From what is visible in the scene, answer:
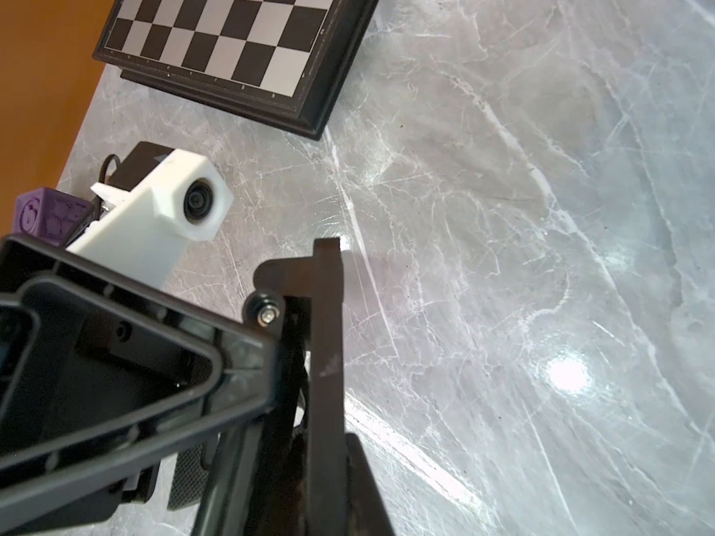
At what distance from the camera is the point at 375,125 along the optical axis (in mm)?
279

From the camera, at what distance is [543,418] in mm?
218

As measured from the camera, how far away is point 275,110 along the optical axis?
0.27 m

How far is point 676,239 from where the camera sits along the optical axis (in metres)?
0.21

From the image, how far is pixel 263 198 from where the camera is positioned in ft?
1.00

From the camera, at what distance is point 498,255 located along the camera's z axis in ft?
0.78

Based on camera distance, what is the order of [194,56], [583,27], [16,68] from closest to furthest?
[583,27] → [194,56] → [16,68]

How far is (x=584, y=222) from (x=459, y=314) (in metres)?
0.09

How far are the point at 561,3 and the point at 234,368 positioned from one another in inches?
12.07

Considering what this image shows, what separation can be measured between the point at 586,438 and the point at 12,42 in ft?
2.26

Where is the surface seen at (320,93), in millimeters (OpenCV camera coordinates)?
(-32, -138, 281)

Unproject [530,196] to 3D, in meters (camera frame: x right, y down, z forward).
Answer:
(0.113, -0.045, 0.236)

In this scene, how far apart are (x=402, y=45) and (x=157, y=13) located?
0.884 ft

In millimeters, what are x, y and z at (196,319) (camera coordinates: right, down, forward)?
(-47, 14, 94)

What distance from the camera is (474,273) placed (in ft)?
0.79

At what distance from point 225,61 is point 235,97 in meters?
0.04

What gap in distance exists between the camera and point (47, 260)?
0.315 feet

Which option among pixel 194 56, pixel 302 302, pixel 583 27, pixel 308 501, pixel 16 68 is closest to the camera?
pixel 308 501

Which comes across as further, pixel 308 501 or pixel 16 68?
pixel 16 68

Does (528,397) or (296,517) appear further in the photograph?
(528,397)

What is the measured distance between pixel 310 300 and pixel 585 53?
25.8 cm

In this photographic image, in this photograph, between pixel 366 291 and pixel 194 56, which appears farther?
pixel 194 56

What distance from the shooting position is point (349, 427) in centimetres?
25.3
